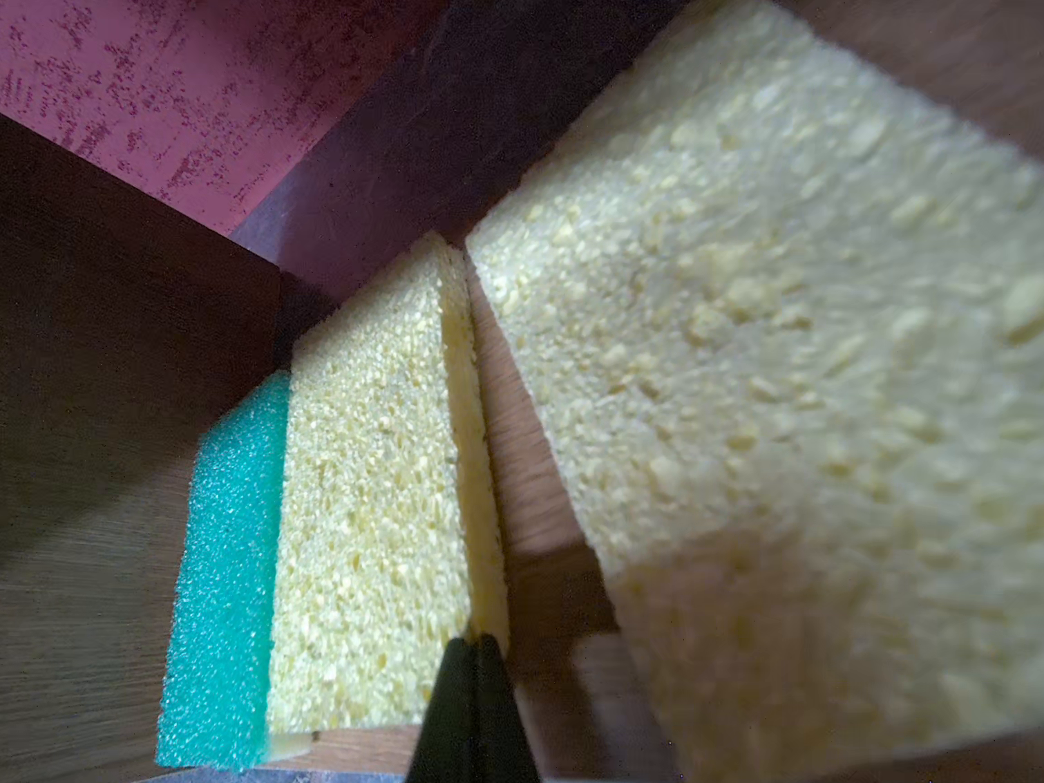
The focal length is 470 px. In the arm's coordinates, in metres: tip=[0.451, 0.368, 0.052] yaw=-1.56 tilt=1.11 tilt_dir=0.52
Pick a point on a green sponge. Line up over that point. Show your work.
Green sponge: pixel (217, 683)
Where the gripper would land: (456, 667)
Error right in the image: about -0.096 m
Error up in the image: about -0.007 m
Image right, in the arm's axes = (cos(yaw), sin(yaw)) = (cos(-1.56), sin(-1.56)) = (0.011, -1.000)
Image up, in the arm's axes = (-sin(yaw), cos(yaw)) = (1.000, 0.011)
Move = error right * image right + error up * image up = -0.096 * (0.011, -1.000) + (-0.007) * (1.000, 0.011) = (-0.008, 0.096) m
New position = tip + move = (0.451, 0.368) + (-0.008, 0.096) = (0.443, 0.464) m
Distance to move = sqrt((-0.008)^2 + 0.096^2) = 0.096 m
Lined up to begin with (within 0.02 m)? 0.096 >= 0.02, so no
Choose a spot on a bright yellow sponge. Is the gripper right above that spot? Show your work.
Bright yellow sponge: pixel (392, 579)
Where the gripper would land: (456, 667)
Error right in the image: about -0.018 m
Error up in the image: about 0.017 m
Image right, in the arm's axes = (cos(yaw), sin(yaw)) = (cos(-1.56), sin(-1.56)) = (0.011, -1.000)
Image up, in the arm's axes = (-sin(yaw), cos(yaw)) = (1.000, 0.011)
Move = error right * image right + error up * image up = -0.018 * (0.011, -1.000) + 0.017 * (1.000, 0.011) = (0.017, 0.018) m
New position = tip + move = (0.451, 0.368) + (0.017, 0.018) = (0.468, 0.386) m
Distance to move = sqrt(0.017^2 + 0.018^2) = 0.025 m
Lined up (within 0.02 m)? 0.025 >= 0.02, so no
